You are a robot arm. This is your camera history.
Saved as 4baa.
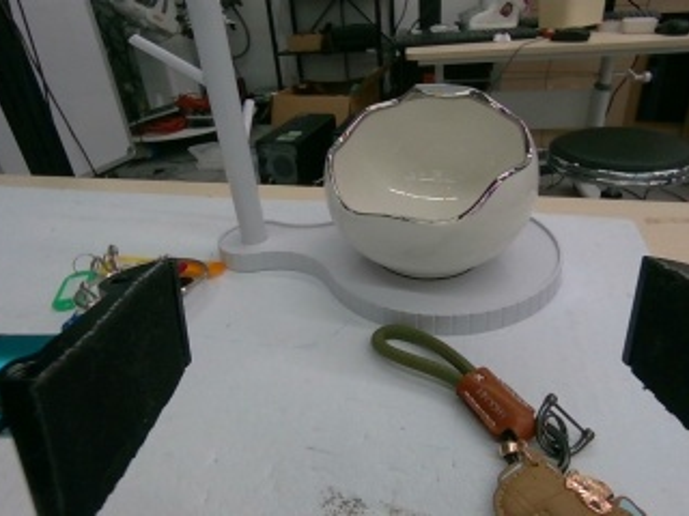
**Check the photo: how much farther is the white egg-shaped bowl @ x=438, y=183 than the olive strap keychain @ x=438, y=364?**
The gap is 10.5 cm.

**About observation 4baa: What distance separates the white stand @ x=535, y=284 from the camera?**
29.4 cm, roughly.

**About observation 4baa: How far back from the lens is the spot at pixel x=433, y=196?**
34.9 cm or so.

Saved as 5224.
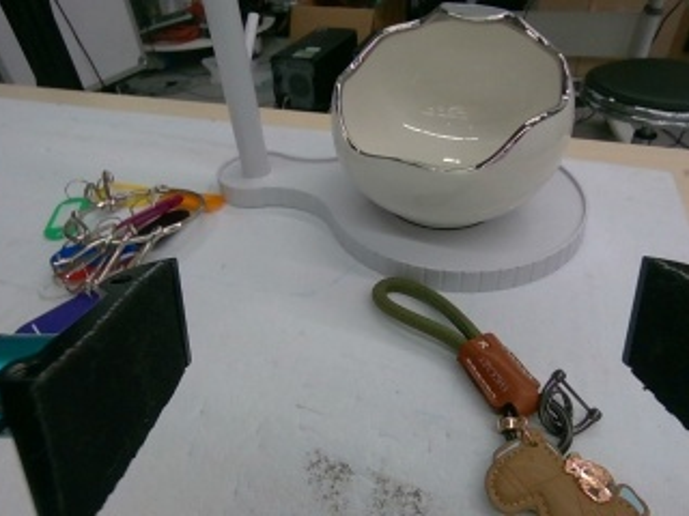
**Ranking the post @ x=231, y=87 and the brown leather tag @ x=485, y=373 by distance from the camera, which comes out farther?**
The post is deeper.

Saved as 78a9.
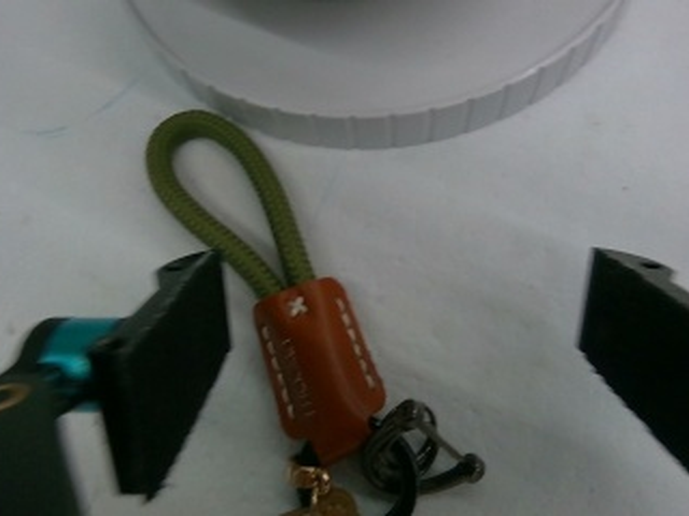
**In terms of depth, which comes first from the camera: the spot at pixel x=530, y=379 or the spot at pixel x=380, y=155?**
The spot at pixel x=530, y=379, by the look of it.

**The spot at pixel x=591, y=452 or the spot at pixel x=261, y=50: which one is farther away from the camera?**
That would be the spot at pixel x=261, y=50.

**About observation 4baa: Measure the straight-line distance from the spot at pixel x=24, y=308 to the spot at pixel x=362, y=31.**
approx 274.6 cm

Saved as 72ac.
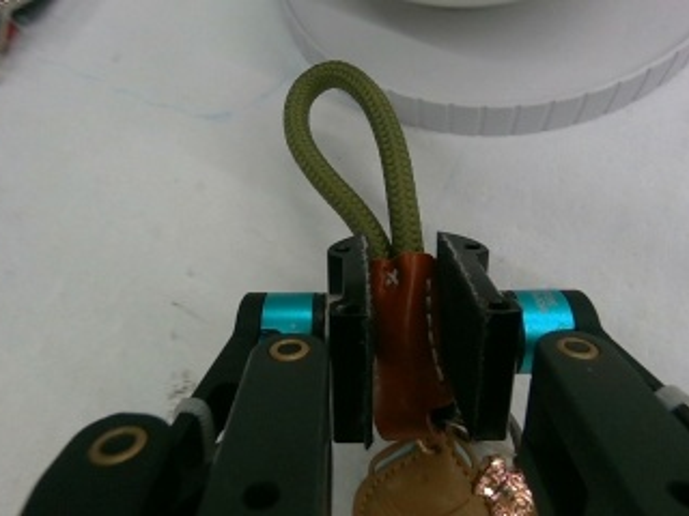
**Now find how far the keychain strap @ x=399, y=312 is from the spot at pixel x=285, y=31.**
They're about 13.8 cm apart.

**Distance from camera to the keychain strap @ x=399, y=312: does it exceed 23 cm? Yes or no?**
No.

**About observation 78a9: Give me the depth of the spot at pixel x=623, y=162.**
About 12.5 cm from the camera.

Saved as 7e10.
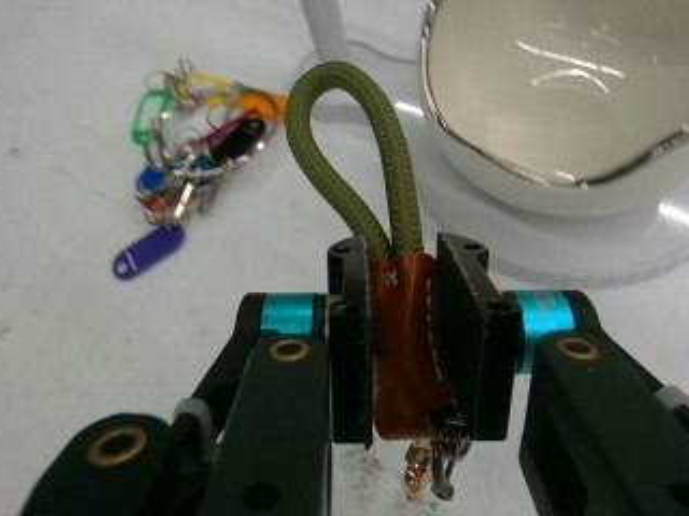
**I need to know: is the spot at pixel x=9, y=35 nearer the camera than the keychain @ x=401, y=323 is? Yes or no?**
No.

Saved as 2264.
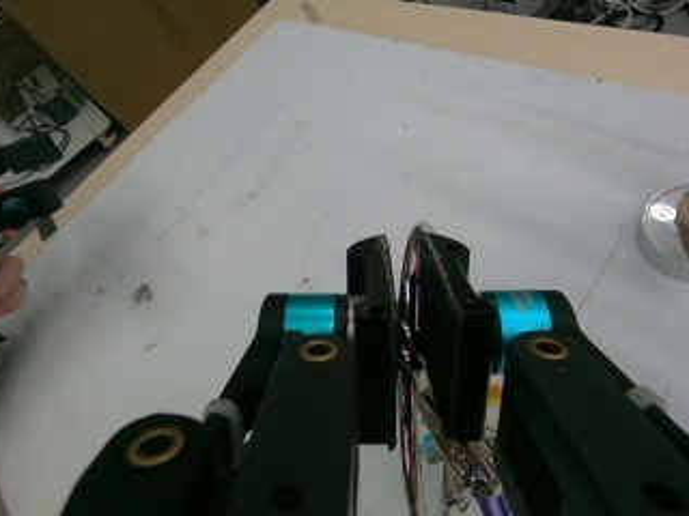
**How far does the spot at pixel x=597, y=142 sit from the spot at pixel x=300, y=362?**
Estimated: 31.5 cm.

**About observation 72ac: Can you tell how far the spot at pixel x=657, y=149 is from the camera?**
Approximately 14.6 cm.

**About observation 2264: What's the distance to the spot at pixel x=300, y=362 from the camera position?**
Estimated at 6.7 cm.

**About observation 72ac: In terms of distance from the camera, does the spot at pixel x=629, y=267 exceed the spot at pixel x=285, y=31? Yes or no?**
No.

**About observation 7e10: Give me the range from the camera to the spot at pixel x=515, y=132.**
Approximately 24.9 cm.

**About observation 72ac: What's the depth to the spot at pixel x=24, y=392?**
Roughly 15.5 cm from the viewpoint.

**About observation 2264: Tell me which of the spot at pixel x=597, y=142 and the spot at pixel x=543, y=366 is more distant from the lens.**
The spot at pixel x=597, y=142 is the farther one.

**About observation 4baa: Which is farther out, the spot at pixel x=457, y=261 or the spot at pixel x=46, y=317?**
That's the spot at pixel x=46, y=317.

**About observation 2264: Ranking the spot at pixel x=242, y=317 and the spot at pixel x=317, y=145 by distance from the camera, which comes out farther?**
The spot at pixel x=317, y=145, I'd say.

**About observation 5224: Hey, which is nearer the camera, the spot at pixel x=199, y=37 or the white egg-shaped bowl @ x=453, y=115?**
Should be the white egg-shaped bowl @ x=453, y=115.

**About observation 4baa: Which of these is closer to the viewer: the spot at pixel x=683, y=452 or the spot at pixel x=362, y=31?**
That would be the spot at pixel x=683, y=452.

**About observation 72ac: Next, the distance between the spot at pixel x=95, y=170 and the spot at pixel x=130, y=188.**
Looks like 1.8 cm.

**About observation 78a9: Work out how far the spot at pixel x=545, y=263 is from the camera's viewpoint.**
Around 12.0 cm.

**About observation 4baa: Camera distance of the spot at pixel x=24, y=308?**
Its depth is about 34.1 cm.

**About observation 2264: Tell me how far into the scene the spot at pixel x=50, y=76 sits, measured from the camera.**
It's 203.5 cm away.

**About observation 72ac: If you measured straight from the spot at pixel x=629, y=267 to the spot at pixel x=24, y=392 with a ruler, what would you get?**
The distance is about 19.5 cm.

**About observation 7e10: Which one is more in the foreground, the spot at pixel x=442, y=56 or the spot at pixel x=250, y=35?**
It's the spot at pixel x=442, y=56.

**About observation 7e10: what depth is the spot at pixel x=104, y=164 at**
It's roughly 32.2 cm from the lens.

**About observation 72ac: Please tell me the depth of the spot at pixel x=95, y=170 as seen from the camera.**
I'd say 17.9 cm.

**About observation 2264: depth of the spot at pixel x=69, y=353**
It's 40.1 cm away.

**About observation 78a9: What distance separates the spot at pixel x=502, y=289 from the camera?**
It's about 11.9 cm away.

